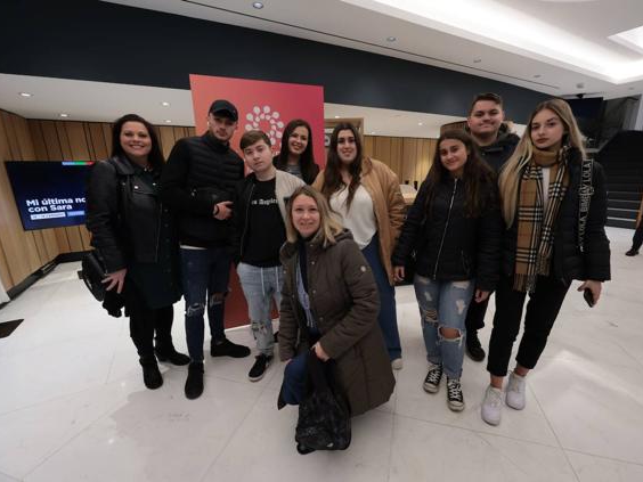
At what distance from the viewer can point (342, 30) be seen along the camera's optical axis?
320 cm

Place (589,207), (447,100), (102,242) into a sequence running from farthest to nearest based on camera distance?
(447,100), (102,242), (589,207)

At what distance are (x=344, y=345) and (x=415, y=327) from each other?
144cm

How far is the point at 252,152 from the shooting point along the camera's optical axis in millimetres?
1648

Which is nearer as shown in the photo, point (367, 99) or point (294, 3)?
point (294, 3)

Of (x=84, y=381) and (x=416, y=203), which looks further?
(x=84, y=381)

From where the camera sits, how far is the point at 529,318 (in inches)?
58.9

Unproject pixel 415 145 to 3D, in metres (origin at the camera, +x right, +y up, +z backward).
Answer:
(2.85, 2.87, -8.28)

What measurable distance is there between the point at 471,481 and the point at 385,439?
410mm

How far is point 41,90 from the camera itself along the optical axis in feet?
9.65

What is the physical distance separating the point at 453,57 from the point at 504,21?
699 millimetres

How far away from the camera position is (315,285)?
1414 millimetres

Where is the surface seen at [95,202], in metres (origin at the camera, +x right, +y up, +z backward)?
(-1.25, 0.22, -1.61)

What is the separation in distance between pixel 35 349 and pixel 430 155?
930 cm

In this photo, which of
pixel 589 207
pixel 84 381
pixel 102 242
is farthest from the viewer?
pixel 84 381

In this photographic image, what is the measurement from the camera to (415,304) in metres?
2.96

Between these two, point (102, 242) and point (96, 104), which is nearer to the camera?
point (102, 242)

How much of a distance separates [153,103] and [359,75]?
2.66 metres

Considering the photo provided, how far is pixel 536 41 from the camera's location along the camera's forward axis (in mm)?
4195

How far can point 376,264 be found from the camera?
72.0 inches

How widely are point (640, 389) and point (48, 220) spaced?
21.0ft

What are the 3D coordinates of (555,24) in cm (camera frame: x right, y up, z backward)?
(334, 307, -384)

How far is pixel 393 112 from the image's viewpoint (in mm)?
4387
